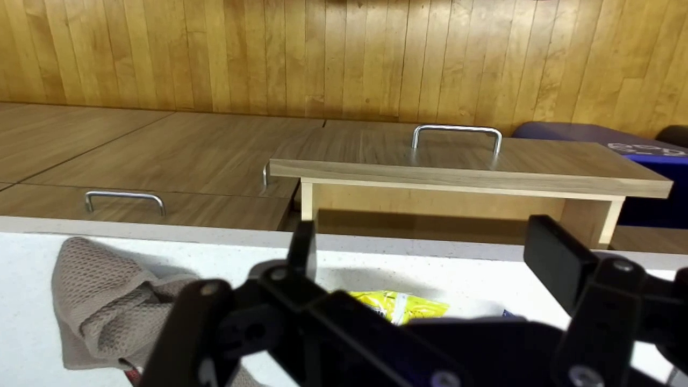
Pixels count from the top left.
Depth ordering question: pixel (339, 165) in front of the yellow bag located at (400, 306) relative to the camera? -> No
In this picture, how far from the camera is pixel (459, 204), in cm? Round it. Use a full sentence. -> Pixel (459, 204) is at a depth of 54 cm.
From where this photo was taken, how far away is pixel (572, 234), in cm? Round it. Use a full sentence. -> From the lens, pixel (572, 234) is about 51 cm away.
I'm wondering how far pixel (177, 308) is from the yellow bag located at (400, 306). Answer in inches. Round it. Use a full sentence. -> Measured point to point, the yellow bag located at (400, 306) and pixel (177, 308) are 12 in apart.
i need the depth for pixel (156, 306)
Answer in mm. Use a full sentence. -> Looking through the camera, pixel (156, 306) is about 402 mm away.
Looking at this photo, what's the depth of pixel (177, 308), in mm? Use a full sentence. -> Pixel (177, 308) appears at a camera distance of 100 mm.
